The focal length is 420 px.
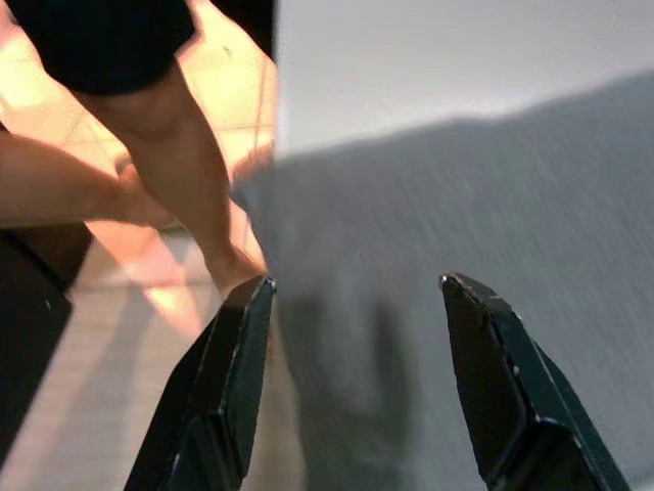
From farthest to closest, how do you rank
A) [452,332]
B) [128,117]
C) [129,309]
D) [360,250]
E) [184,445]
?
1. [129,309]
2. [128,117]
3. [360,250]
4. [452,332]
5. [184,445]

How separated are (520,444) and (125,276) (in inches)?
35.07

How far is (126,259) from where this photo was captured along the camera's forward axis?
0.851 metres

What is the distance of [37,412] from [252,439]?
2.675 ft

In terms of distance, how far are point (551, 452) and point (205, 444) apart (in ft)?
0.182

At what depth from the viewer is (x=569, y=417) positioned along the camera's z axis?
65mm

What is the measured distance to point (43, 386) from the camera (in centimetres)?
72.3

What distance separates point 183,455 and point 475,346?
59 millimetres

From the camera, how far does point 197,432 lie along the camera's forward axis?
0.066m

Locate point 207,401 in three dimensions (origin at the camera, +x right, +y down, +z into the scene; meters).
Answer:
(-0.021, 0.026, 0.069)

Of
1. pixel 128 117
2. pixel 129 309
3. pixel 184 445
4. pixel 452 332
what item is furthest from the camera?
pixel 129 309

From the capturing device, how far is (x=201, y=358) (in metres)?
0.074

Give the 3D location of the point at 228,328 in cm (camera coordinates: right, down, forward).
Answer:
(-1.9, 1.6, 7.8)

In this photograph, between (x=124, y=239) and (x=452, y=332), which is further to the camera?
(x=124, y=239)

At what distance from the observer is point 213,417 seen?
0.068 metres

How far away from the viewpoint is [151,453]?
2.42 inches

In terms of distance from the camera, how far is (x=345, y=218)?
20.1 centimetres

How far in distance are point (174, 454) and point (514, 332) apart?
0.062 meters

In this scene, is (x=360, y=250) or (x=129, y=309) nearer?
(x=360, y=250)

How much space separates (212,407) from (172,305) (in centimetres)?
79.9

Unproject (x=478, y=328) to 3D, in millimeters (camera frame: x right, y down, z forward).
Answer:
(31, 18, 86)

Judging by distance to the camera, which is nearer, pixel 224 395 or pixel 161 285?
pixel 224 395

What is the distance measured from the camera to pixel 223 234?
66.9 centimetres
